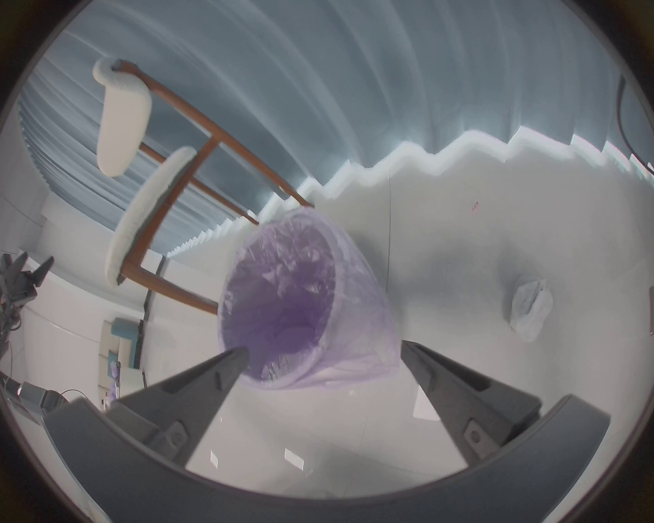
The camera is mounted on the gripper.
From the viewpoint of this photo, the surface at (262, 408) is 16.2 inches away.
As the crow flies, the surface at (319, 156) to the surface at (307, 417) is 29.9 inches.
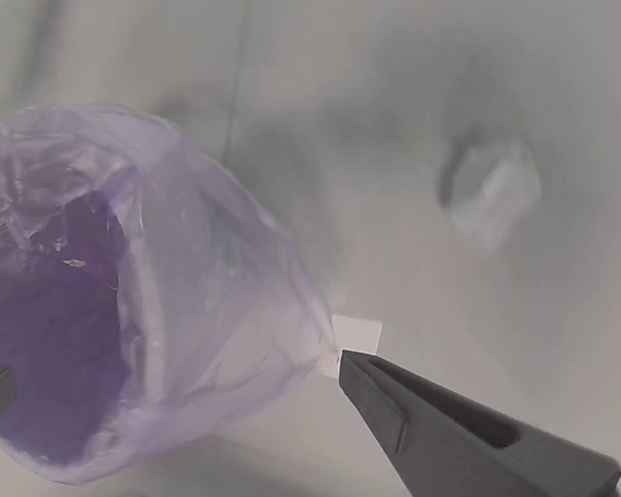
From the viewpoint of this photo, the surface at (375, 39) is 14.5 inches away.
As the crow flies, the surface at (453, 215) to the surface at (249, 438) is 13.1 inches.
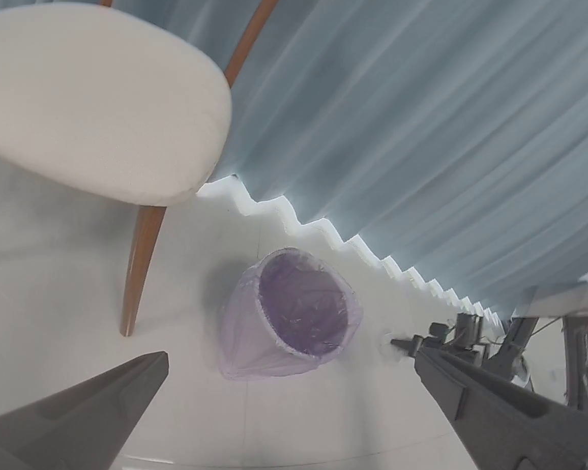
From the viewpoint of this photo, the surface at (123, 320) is 17.4 inches away.
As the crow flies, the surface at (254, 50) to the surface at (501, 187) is 38.2 inches.
